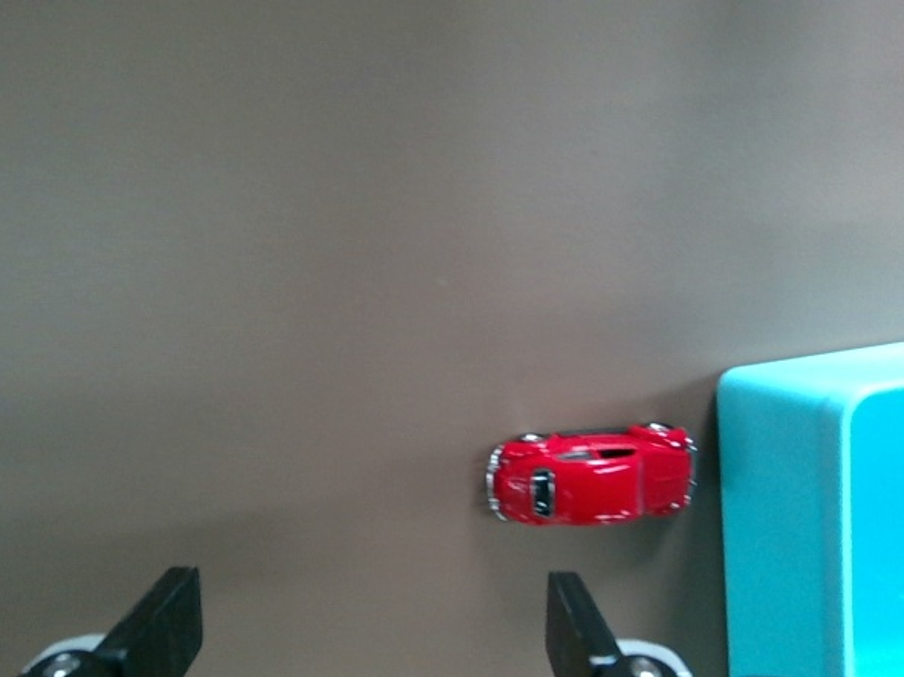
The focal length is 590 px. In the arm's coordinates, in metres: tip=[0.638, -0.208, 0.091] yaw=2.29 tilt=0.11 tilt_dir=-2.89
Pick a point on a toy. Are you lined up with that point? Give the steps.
Toy: pixel (583, 477)
Going straight down, the gripper lands at: (381, 509)
Gap right in the image ≈ 0.076 m
Gap up in the image ≈ 0.017 m
Image right, in the arm's axes = (cos(yaw), sin(yaw)) = (cos(2.29), sin(2.29)) = (-0.659, 0.752)
Image up, in the arm's axes = (-sin(yaw), cos(yaw)) = (-0.752, -0.659)
Move = gap right × image right + gap up × image up = 0.076 × (-0.659, 0.752) + 0.017 × (-0.752, -0.659) = (-0.063, 0.046) m
Target = tip + move = (0.638, -0.208) + (-0.063, 0.046) = (0.575, -0.162) m
Length of the move = √((-0.063)² + 0.046²) = 0.078 m
Lined up (within 0.02 m)? 0.078 ≥ 0.02, so no
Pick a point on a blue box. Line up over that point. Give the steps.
Blue box: pixel (809, 424)
Going straight down, the gripper lands at: (381, 509)
Gap right in the image ≈ 0.139 m
Gap up in the image ≈ 0.039 m
Image right, in the arm's axes = (cos(yaw), sin(yaw)) = (cos(2.29), sin(2.29)) = (-0.659, 0.752)
Image up, in the arm's axes = (-sin(yaw), cos(yaw)) = (-0.752, -0.659)
Move = gap right × image right + gap up × image up = 0.139 × (-0.659, 0.752) + 0.039 × (-0.752, -0.659) = (-0.121, 0.079) m
Target = tip + move = (0.638, -0.208) + (-0.121, 0.079) = (0.517, -0.129) m
Length of the move = √((-0.121)² + 0.079²) = 0.145 m
Lined up to begin with (within 0.02 m)? 0.145 ≥ 0.02, so no
